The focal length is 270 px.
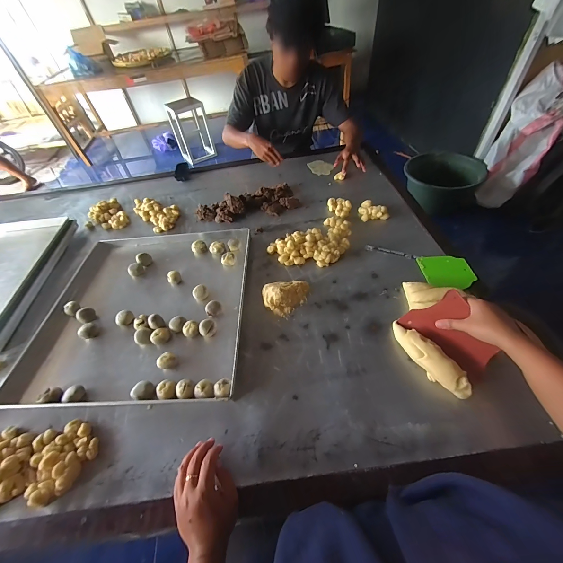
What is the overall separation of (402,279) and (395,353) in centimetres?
20.3

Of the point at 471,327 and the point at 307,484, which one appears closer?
the point at 307,484

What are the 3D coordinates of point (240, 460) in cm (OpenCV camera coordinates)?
(-7.1, 30.9, 45.7)

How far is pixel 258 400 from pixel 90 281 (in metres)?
0.64

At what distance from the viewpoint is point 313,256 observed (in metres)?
0.75

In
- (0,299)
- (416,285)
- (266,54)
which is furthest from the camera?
(266,54)

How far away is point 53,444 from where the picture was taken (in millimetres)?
492

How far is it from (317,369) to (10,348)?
29.85 inches

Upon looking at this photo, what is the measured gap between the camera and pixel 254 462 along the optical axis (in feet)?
1.49

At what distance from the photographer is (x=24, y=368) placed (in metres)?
0.61

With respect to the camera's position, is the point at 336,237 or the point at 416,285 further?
the point at 336,237

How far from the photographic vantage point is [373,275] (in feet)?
2.25

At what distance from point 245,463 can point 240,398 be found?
0.348 ft

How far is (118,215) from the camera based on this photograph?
3.160 feet

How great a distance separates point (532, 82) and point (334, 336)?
6.911ft

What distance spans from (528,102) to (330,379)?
215.7cm

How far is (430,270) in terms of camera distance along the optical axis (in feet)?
2.24

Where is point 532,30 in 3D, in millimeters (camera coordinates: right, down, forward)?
(1385, -1388, 1466)

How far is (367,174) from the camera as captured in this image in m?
0.98

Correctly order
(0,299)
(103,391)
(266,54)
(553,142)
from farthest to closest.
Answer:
1. (553,142)
2. (266,54)
3. (0,299)
4. (103,391)

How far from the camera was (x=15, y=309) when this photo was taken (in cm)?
67.8

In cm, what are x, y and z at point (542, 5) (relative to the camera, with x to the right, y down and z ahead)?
(133.7, -141.0, 135.8)

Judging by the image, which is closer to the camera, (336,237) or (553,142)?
(336,237)
